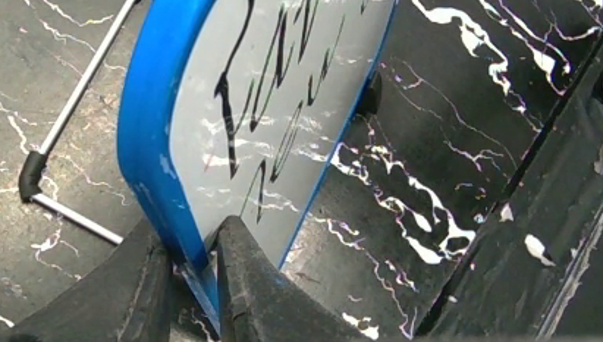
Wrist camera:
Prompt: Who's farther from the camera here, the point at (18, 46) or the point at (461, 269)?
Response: the point at (461, 269)

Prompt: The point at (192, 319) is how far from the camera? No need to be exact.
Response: roughly 36 cm

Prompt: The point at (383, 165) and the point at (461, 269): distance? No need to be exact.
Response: roughly 8 cm

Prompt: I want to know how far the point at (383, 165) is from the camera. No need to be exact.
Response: roughly 42 cm

